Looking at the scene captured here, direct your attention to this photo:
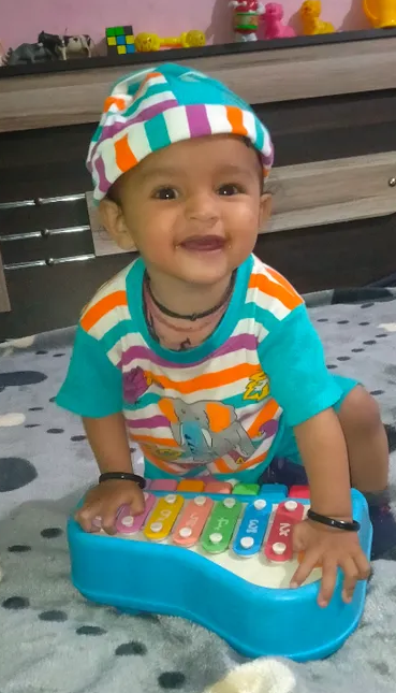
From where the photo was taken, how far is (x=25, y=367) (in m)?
1.62

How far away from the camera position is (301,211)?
2.02 m

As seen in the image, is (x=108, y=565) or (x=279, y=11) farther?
(x=279, y=11)

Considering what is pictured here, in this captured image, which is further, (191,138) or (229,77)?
(229,77)

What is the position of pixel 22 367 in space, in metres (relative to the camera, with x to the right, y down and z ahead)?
(-0.36, 0.04, 1.62)

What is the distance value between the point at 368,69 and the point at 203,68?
429mm

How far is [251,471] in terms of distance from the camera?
0.88 meters

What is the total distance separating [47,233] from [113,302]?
1.13 metres

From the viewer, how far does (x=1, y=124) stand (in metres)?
1.79

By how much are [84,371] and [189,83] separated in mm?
302

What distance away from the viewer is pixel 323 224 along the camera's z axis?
2.06 metres

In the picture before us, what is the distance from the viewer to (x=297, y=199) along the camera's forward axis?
2018mm

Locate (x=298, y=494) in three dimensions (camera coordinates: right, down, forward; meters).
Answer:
(0.10, 0.15, 0.80)

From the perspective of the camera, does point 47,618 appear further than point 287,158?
No

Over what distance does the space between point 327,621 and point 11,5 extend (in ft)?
6.06

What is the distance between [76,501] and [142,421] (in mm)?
219

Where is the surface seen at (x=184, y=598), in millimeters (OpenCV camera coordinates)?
(-13, 237, 726)

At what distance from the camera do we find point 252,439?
847 mm

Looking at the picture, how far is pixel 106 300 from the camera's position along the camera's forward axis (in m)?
0.82

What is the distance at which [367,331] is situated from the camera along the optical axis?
1.63 m

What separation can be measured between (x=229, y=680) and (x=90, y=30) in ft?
6.05
